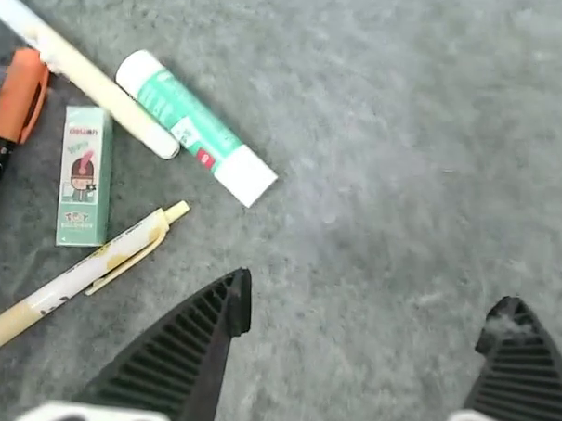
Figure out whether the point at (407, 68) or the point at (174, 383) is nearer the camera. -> The point at (174, 383), by the look of it.
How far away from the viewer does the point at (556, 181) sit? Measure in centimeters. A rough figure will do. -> Its depth is about 21 centimeters.
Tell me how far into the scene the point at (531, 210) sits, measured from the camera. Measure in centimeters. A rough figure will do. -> The camera is 21 centimeters from the point at (531, 210).
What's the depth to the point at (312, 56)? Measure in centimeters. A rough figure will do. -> The camera is 21 centimeters from the point at (312, 56).
